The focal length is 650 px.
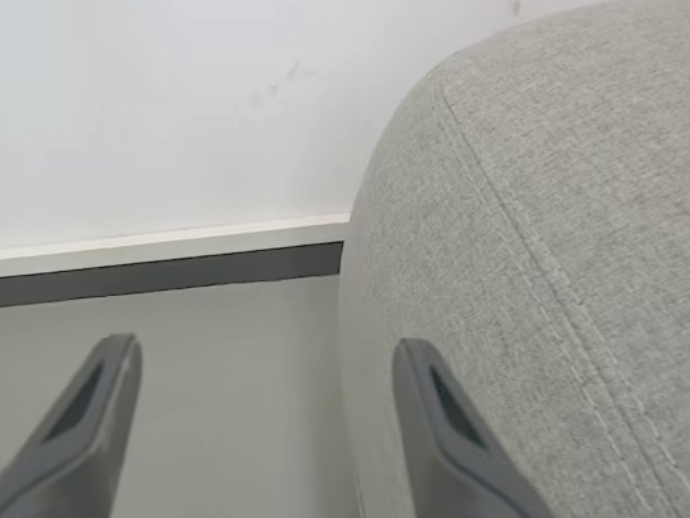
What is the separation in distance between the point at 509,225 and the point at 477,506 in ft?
0.45

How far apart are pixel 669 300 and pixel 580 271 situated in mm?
24

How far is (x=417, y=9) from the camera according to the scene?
1.720ft

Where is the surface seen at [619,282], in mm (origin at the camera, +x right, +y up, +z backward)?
(69, -6, -170)

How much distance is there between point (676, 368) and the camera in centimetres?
14.8

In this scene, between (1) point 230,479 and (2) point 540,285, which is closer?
(2) point 540,285

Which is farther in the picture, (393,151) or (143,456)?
(143,456)

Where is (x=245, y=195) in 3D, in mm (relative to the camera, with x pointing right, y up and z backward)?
(-96, 60, -608)

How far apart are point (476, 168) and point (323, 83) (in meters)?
0.35

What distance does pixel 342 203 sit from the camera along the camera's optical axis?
0.63m

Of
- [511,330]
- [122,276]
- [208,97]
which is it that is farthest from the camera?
[122,276]

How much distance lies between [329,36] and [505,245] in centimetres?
37.3

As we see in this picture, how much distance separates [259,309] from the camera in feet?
2.09

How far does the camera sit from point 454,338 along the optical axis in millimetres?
202

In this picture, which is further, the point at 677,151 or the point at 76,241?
the point at 76,241

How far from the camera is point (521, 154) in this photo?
0.723 ft

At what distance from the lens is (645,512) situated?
0.13 meters

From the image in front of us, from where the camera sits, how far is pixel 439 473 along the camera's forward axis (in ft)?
0.27

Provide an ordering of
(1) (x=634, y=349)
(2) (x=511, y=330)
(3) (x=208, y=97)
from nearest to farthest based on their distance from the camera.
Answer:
(1) (x=634, y=349) < (2) (x=511, y=330) < (3) (x=208, y=97)

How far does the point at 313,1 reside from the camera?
509mm

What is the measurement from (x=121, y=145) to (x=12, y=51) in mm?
111

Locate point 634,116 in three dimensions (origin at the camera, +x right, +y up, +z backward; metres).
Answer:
(0.088, 0.043, -0.210)

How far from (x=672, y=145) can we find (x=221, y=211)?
47.1cm
